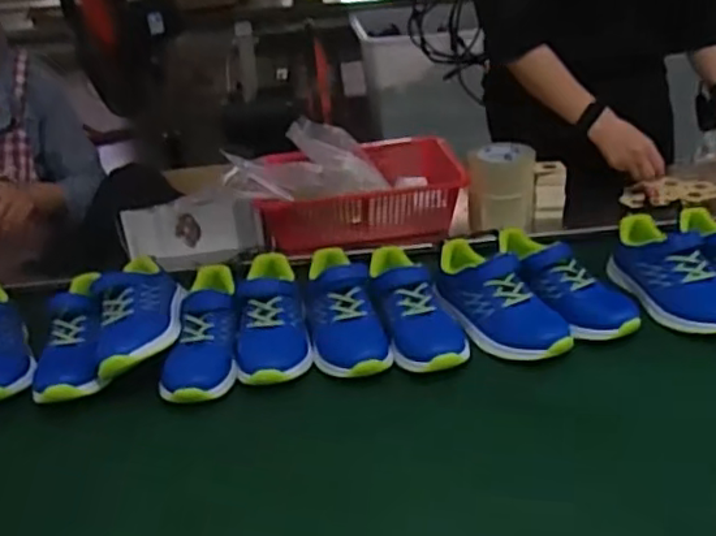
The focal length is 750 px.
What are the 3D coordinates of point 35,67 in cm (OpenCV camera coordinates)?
(-60.6, -37.8, 140.4)

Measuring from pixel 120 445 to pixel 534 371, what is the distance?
1.600ft

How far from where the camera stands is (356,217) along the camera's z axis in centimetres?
117.6

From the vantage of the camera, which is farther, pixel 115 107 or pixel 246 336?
pixel 115 107

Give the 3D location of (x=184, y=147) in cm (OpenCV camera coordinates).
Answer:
(-55.2, -38.2, 236.9)

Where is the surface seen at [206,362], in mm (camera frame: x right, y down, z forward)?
(-183, 114, 900)

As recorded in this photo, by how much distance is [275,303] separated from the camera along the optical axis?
3.131 feet

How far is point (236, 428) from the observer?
868 mm

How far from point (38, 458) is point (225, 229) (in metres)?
0.484

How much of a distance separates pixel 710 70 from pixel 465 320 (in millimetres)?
732

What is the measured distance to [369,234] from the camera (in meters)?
1.188

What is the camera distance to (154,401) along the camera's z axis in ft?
2.917

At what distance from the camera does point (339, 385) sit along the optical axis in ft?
2.993

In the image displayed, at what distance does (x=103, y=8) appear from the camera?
2074 mm

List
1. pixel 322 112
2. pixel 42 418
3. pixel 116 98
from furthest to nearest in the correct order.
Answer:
pixel 116 98
pixel 322 112
pixel 42 418

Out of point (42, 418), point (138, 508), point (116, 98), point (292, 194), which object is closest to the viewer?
point (138, 508)

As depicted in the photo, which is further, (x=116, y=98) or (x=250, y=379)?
(x=116, y=98)

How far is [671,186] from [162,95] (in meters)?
1.552

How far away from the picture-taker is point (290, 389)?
91.1 cm

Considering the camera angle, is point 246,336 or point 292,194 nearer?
point 246,336

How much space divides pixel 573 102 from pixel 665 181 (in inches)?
8.88

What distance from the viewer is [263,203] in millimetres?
1162

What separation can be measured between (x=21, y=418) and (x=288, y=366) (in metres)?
0.317
